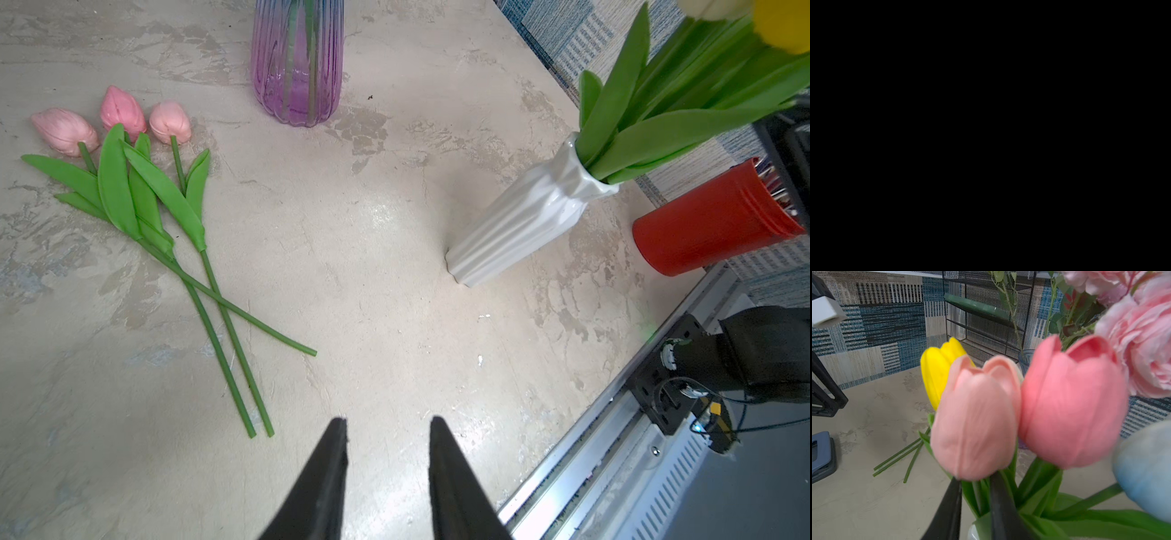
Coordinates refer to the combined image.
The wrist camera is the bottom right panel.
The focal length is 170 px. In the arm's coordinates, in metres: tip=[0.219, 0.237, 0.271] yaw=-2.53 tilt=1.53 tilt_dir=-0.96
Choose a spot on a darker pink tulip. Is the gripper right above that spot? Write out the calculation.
Darker pink tulip: at (1070, 405)
Spot straight below the gripper: (976, 500)
Offset right in the picture: about 0.024 m
Offset up in the picture: about -0.014 m (measured parallel to the ground, though from here the point appears above the landing spot)
Picture right, in the arm's axes = (cos(yaw), sin(yaw)) = (cos(-2.53), sin(-2.53)) = (-0.819, -0.574)
Picture up, in the arm's axes = (-sin(yaw), cos(yaw)) = (0.574, -0.819)
Move = offset right * picture right + offset up * picture up = 0.024 * (-0.819, -0.574) + (-0.014) * (0.574, -0.819) = (-0.028, -0.002) m
Target = tip + move = (0.219, 0.237) + (-0.028, -0.002) = (0.191, 0.235) m
Distance to move = sqrt((-0.028)^2 + (-0.002)^2) = 0.028 m
Lined up (within 0.02 m)? 0.028 >= 0.02, so no
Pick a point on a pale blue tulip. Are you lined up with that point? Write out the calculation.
Pale blue tulip: at (1168, 473)
Spot straight below the gripper: (976, 500)
Offset right in the picture: about 0.071 m
Offset up in the picture: about -0.016 m (measured parallel to the ground, though from here the point appears above the landing spot)
Picture right, in the arm's axes = (cos(yaw), sin(yaw)) = (cos(-2.53), sin(-2.53)) = (-0.819, -0.574)
Picture up, in the arm's axes = (-sin(yaw), cos(yaw)) = (0.574, -0.819)
Move = offset right * picture right + offset up * picture up = 0.071 * (-0.819, -0.574) + (-0.016) * (0.574, -0.819) = (-0.067, -0.028) m
Target = tip + move = (0.219, 0.237) + (-0.067, -0.028) = (0.152, 0.209) m
Distance to move = sqrt((-0.067)^2 + (-0.028)^2) = 0.073 m
Lined up (within 0.02 m)? 0.073 >= 0.02, so no
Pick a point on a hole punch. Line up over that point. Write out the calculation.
Hole punch: at (815, 459)
Spot straight below the gripper: (976, 500)
Offset right in the picture: about -0.328 m
Offset up in the picture: about 0.182 m
Picture right, in the arm's axes = (cos(yaw), sin(yaw)) = (cos(-2.53), sin(-2.53)) = (-0.819, -0.574)
Picture up, in the arm's axes = (-sin(yaw), cos(yaw)) = (0.574, -0.819)
Move = offset right * picture right + offset up * picture up = -0.328 * (-0.819, -0.574) + 0.182 * (0.574, -0.819) = (0.373, 0.039) m
Target = tip + move = (0.219, 0.237) + (0.373, 0.039) = (0.592, 0.276) m
Distance to move = sqrt(0.373^2 + 0.039^2) = 0.375 m
Lined up to begin with (within 0.02 m)? 0.375 >= 0.02, so no
